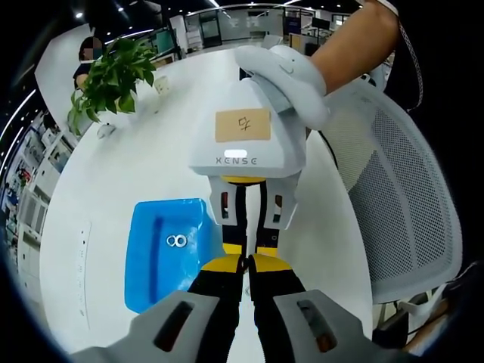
What's the physical length of the tan sticker located at x=249, y=124?
Measured end to end, the tan sticker located at x=249, y=124 is approximately 2.5 centimetres.
quick check: the tan sticker located at x=249, y=124 or the blue container closer to cam?
In the comparison between the tan sticker located at x=249, y=124 and the blue container, the closer to the camera is the tan sticker.
